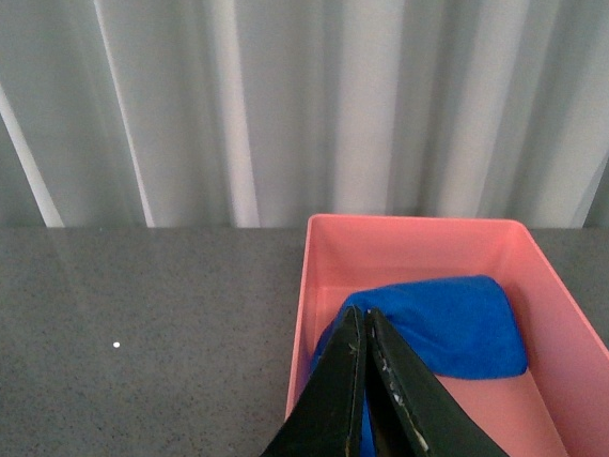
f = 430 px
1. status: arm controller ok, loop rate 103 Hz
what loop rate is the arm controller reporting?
103 Hz
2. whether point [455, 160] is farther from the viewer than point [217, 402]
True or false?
True.
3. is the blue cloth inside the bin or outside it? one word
Inside
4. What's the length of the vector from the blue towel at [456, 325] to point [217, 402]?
243 mm.
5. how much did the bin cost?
Can't tell from the photo.
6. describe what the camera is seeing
A dark gripper reaches over an open pinkish-red bin with a blue cloth in it, on a dark grey surface in front of a pale grey curtain-like backdrop.
